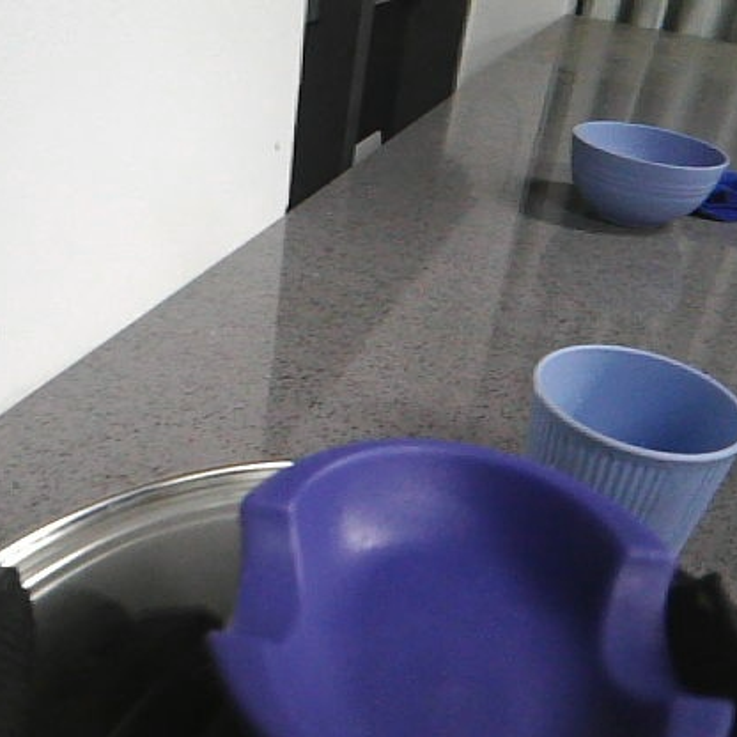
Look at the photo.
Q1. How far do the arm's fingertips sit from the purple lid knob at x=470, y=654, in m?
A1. 0.018 metres.

